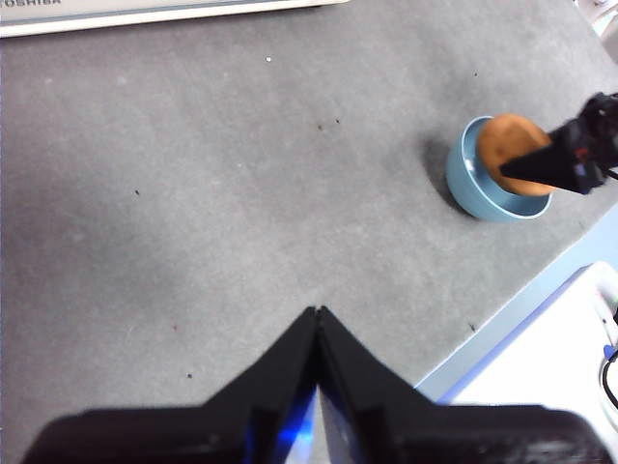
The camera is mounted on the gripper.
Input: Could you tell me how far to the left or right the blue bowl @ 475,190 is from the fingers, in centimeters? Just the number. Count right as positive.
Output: +15.5
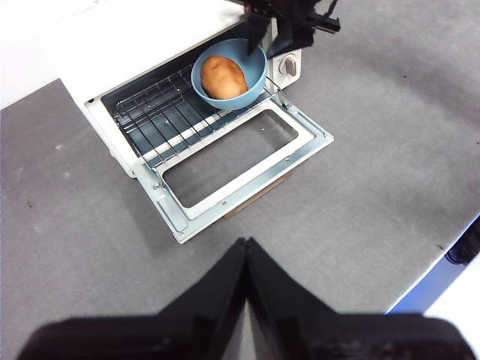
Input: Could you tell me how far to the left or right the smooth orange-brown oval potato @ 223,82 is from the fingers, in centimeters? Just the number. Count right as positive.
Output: -3.5
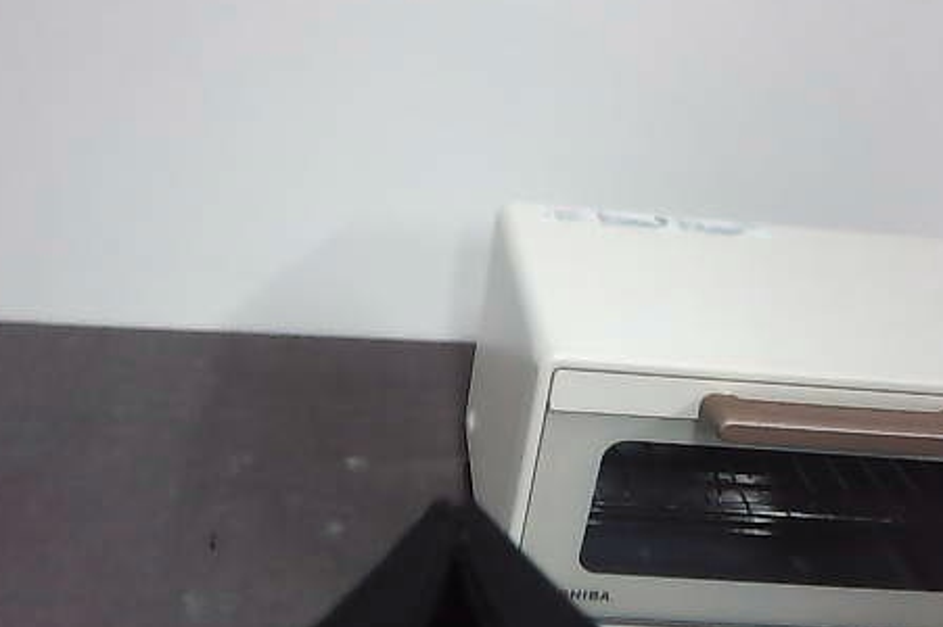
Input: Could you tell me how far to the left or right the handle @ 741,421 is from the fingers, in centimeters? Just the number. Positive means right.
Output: +13.1
